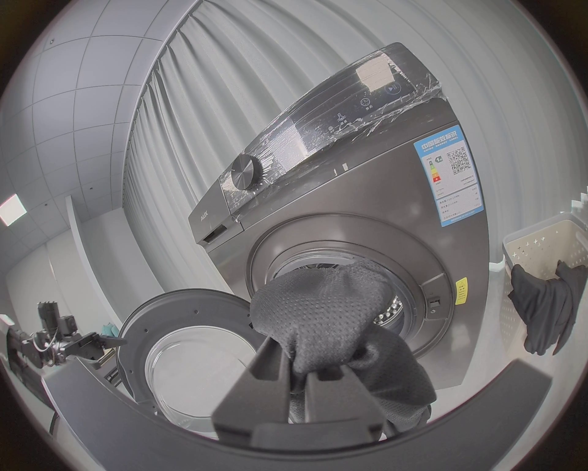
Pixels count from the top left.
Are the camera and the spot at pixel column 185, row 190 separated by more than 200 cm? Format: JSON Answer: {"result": false}
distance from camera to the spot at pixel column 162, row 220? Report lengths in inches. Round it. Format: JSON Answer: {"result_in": 63}
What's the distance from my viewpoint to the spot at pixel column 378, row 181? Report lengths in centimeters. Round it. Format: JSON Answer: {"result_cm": 18}
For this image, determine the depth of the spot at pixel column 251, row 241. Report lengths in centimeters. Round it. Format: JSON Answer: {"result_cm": 32}
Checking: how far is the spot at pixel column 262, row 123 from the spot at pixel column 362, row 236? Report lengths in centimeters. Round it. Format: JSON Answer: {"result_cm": 78}
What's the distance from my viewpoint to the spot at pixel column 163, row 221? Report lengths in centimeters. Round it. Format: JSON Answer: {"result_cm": 160}
